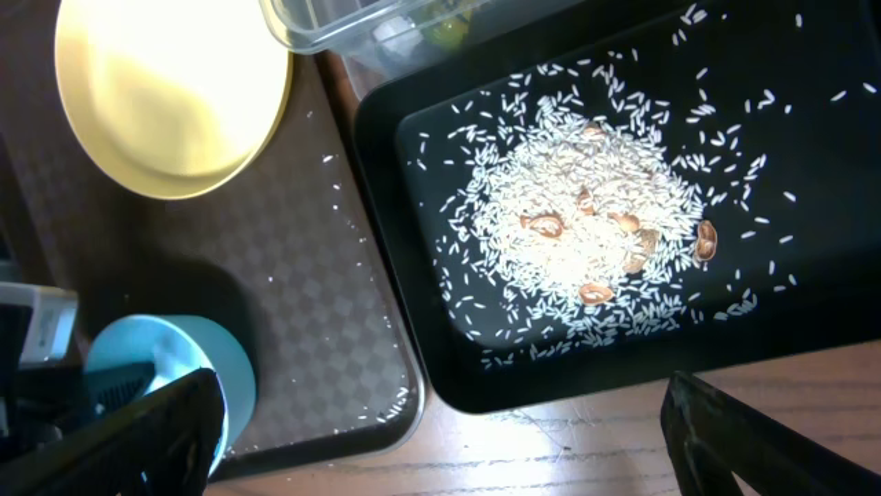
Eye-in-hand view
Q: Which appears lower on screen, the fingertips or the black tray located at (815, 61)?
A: the fingertips
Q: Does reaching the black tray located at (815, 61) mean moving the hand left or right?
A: right
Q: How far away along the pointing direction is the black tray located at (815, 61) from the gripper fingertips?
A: 16.6 cm
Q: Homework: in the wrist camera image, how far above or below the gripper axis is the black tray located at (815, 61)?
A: 6.3 cm up
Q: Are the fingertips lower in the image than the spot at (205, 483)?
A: no
